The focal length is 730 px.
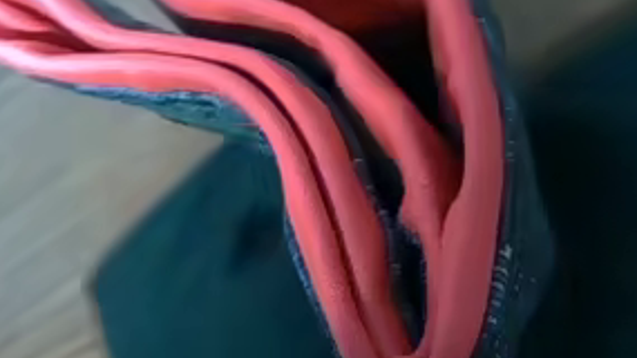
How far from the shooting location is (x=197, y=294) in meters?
0.26

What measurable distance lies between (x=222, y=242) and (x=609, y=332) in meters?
0.14

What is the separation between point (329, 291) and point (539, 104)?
0.14 meters

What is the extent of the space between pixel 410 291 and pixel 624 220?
121 mm

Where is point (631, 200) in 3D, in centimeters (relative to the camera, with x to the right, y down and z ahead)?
(8.4, 0.6, 18.7)

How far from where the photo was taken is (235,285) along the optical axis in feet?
0.83

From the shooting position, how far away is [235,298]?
0.25 metres

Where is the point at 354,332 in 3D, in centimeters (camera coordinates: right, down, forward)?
(0.4, 1.7, 8.5)

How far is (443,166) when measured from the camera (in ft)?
0.30

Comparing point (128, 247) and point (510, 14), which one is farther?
point (128, 247)

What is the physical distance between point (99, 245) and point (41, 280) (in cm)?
3.3

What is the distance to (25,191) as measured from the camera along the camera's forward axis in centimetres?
32.7

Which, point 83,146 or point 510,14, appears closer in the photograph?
point 510,14

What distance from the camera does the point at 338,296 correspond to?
0.09 m

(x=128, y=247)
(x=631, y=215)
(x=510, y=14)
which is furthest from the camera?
(x=128, y=247)

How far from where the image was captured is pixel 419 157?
0.09m

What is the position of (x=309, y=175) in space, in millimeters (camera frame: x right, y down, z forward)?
(-1, -1, 95)

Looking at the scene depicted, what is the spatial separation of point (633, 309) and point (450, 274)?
12.0 cm

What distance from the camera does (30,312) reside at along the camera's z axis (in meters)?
0.31

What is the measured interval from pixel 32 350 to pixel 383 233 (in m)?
0.25

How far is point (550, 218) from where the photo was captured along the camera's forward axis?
19.8cm

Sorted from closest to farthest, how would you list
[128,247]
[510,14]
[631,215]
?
[631,215] < [510,14] < [128,247]
